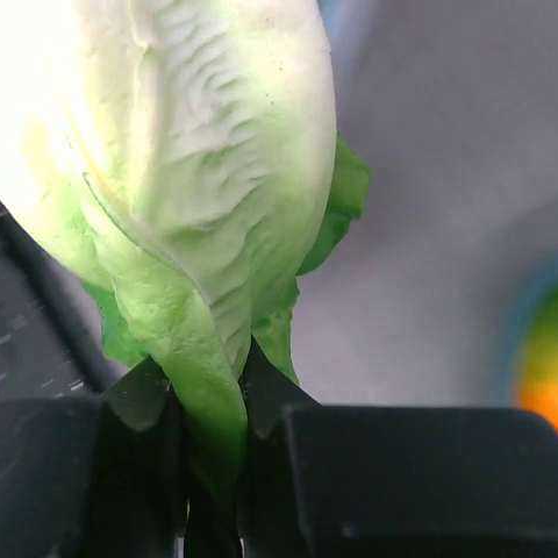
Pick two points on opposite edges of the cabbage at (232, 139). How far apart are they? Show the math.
Physical size ≈ 6.9 cm
Endpoints: (58, 260), (331, 71)
Size in pixels = √((331 − 58)² + (260 − 71)²) = 332 px
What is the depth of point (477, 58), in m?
0.353
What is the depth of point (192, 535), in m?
0.091
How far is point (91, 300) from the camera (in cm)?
46.3
